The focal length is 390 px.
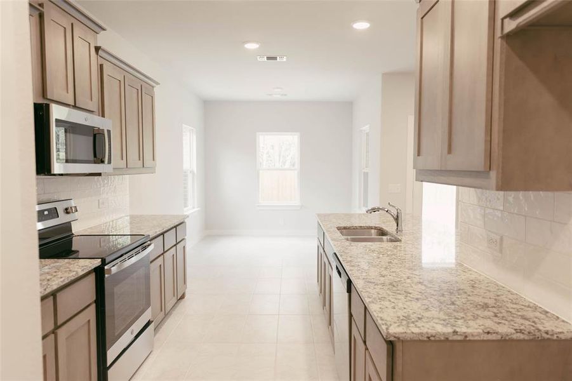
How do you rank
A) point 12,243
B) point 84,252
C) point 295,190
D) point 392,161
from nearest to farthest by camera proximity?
point 12,243 → point 84,252 → point 392,161 → point 295,190

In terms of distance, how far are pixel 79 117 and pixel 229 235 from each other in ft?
18.8

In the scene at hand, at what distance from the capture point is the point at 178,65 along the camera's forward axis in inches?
201

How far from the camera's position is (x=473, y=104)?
1296 millimetres

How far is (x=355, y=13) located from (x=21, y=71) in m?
2.98

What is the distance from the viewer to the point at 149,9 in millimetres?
3266

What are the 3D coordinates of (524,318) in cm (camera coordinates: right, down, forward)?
(82, 44, 134)

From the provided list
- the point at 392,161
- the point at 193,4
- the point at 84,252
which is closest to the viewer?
the point at 84,252

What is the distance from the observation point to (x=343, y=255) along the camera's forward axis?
2.32m

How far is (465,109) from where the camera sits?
53.0 inches

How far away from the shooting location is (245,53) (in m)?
4.52

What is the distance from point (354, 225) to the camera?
11.4ft

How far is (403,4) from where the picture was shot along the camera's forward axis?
10.5ft

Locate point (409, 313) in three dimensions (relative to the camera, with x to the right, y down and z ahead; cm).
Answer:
(44, 44, 140)

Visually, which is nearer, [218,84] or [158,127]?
[158,127]

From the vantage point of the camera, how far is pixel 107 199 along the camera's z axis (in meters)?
3.64

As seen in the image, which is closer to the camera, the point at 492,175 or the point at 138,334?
the point at 492,175

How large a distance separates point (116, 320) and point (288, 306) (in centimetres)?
199

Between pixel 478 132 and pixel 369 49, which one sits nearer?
pixel 478 132

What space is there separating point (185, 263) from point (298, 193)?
13.9 feet

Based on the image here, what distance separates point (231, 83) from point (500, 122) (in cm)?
538

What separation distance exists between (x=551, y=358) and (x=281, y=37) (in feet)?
11.6

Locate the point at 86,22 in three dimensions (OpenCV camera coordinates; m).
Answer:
(-1.34, -1.13, 2.63)
